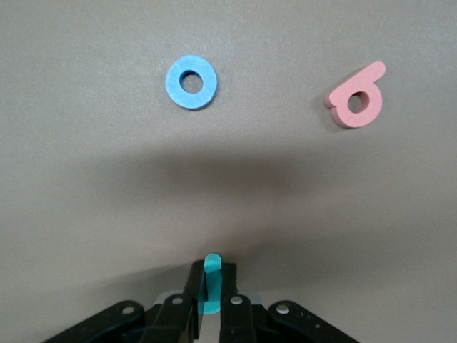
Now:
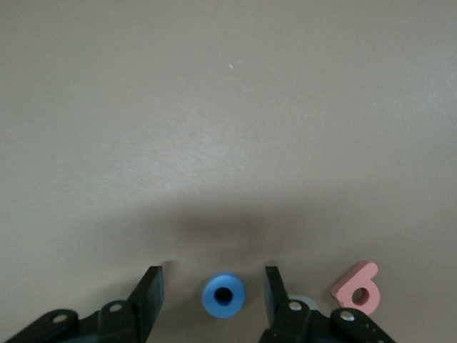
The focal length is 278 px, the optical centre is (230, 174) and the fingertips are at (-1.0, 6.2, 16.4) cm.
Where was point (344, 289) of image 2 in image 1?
[340, 91]
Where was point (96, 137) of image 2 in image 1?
out of view
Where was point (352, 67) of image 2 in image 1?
out of view
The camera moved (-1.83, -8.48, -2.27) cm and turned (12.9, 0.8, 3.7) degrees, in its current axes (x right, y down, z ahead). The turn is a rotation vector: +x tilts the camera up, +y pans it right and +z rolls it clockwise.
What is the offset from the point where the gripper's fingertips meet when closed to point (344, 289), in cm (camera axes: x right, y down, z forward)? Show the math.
In image 1: (340, 91)
Lens distortion: small
Without the rotation = (340, 91) rotated by (-12.9, -0.8, -3.7) degrees = (328, 150)
Shift in y = 150 - 289 = -139 px
Pixels from centre = 150 - 174 = -24 px
Depth = (focal length × move down - pixels from centre × move ahead) / shift = (278 × (-8.48) - (-24) × (-2.27)) / (-139) = (-2357.44 - 54.48) / (-139) = -2411.92 / (-139) = 17.4 cm
Right of the camera = (x - centre x) × depth / focal length = (344 - 230) × 17.4 / 278 = 7.1 cm
Down from the camera = (y - centre y) × depth / focal length = (289 - 174) × 17.4 / 278 = 7.2 cm
From the fingertips = (right, down, depth) - fingertips = (7.1, 7.2, 17.4) - (-1.0, 6.2, 16.4) = (8.1, 1.0, 1.0) cm
Between the fingers? no
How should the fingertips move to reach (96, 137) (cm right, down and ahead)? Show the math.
In image 1: out of view, so can't triangulate
Depth by eye ≈ 16.8 cm
Right of the camera = (x - centre x) × depth / focal length = (96 - 230) × 16.8 / 278 = -8.1 cm
Down from the camera = (y - centre y) × depth / focal length = (137 - 174) × 16.8 / 278 = -2.2 cm
From the fingertips = (right, down, depth) - fingertips = (-8.1, -2.2, 16.8) - (-1.0, 6.2, 16.4) = (-7.1, -8.4, 0.4) cm
Between the fingers? no
